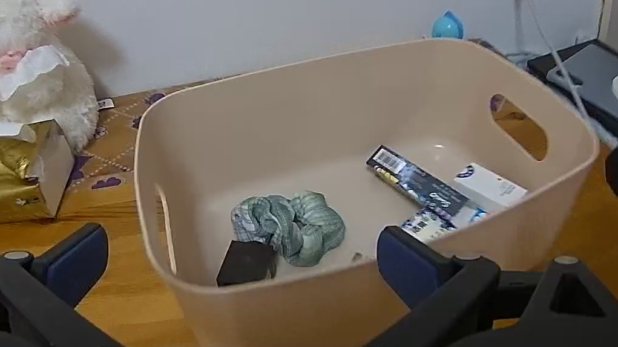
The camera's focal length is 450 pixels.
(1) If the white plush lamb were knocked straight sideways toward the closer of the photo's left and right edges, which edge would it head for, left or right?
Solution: left
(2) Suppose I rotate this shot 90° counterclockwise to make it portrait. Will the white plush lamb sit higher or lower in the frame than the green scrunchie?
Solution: lower
